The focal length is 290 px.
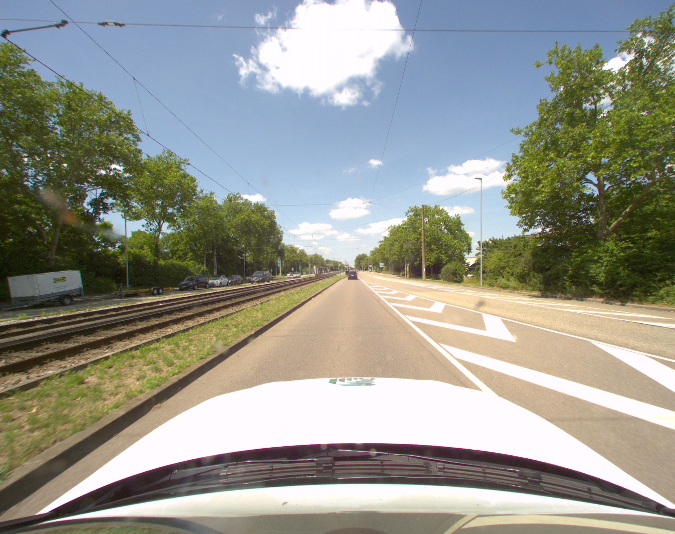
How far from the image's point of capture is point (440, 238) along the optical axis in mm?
50528

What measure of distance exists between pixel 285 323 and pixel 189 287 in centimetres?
2594

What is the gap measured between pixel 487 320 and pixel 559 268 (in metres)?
12.2

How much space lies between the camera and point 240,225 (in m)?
56.7

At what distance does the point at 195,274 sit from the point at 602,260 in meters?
44.6

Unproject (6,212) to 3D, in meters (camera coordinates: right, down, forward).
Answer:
(-18.72, -3.04, 16.98)

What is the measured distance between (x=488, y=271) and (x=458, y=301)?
1394cm

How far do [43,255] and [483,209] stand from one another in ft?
119

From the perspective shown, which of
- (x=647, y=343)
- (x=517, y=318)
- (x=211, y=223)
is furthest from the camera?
(x=211, y=223)

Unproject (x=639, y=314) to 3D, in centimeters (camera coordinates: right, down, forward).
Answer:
(1094, 170, 991)

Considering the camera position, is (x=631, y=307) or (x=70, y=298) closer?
(x=631, y=307)

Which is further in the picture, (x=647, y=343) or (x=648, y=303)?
(x=648, y=303)

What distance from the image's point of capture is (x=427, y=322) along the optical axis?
27.7 feet

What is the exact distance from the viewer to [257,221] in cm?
5870

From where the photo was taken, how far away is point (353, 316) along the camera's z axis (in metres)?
9.53

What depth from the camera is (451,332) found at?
692cm

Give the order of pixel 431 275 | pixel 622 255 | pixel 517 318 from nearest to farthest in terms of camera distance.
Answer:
pixel 517 318 → pixel 622 255 → pixel 431 275

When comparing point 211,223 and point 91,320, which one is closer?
point 91,320

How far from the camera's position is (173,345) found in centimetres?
570

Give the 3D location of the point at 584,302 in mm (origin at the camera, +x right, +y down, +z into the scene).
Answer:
(12615, 1780, 14038)

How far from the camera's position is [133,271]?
3148 cm

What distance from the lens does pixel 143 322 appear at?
374 inches

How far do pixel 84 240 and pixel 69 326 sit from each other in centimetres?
2118
